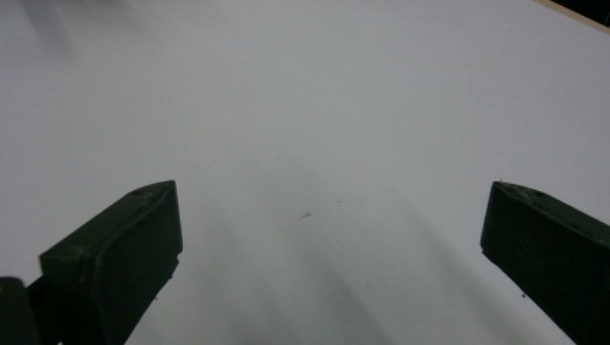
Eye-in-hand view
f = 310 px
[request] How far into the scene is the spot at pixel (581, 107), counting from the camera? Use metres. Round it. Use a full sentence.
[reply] The estimated depth of the spot at pixel (581, 107) from the camera is 0.23 metres.
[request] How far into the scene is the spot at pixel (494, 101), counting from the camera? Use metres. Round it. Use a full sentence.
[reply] The estimated depth of the spot at pixel (494, 101) from the camera is 0.23 metres.
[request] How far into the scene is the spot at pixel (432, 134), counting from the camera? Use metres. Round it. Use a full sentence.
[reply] The estimated depth of the spot at pixel (432, 134) from the camera is 0.20 metres.
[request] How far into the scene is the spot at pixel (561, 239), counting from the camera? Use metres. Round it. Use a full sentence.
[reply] The estimated depth of the spot at pixel (561, 239) from the camera is 0.07 metres.
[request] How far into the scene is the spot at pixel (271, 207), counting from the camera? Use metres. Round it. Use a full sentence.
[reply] The estimated depth of the spot at pixel (271, 207) from the camera is 0.15 metres.
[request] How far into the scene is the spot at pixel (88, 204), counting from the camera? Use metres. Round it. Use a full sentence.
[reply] The estimated depth of the spot at pixel (88, 204) from the camera is 0.14 metres.
